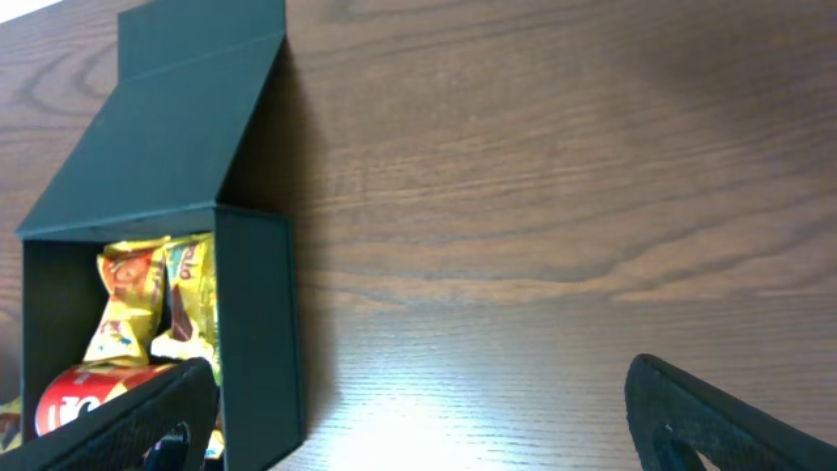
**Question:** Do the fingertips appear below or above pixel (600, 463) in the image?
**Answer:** above

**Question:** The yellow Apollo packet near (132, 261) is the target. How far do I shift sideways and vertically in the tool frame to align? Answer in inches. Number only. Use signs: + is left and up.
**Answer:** (9.7, -4.0)

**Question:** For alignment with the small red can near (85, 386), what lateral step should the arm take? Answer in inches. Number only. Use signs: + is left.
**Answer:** 9.9

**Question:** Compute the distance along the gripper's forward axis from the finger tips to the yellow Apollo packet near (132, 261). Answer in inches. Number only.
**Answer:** 9.8

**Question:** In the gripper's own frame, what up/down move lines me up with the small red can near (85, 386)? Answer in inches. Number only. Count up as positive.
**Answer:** -6.6

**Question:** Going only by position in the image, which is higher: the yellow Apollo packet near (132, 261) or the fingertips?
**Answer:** the yellow Apollo packet near (132, 261)

